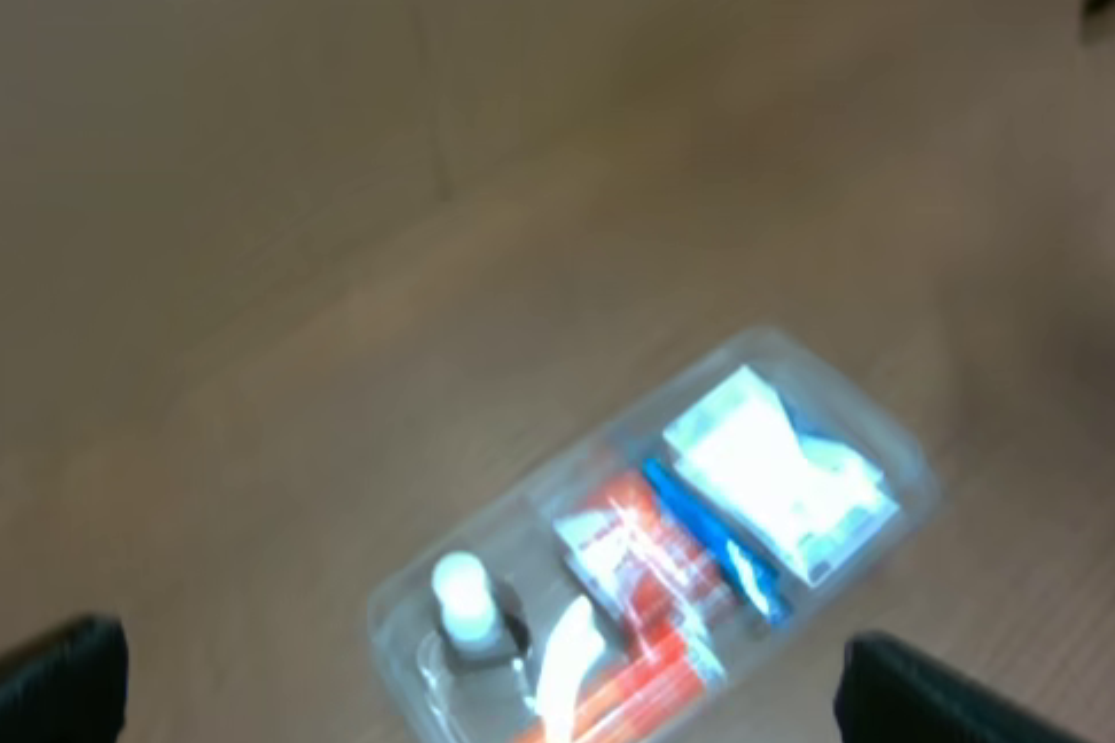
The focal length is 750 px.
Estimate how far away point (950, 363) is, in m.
0.562
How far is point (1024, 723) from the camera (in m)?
0.068
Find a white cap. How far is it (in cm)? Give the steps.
Pixel: (459, 576)
Endpoints: (449, 553), (480, 647)
Apparent size = √((480 - 449)² + (647 - 553)²) = 99 px
Real size ≈ 5.2 cm
Distance from the camera = focal length · real size / apparent size = 750 · 5.2 / 99 = 39.4 cm
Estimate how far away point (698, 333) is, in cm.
60.5
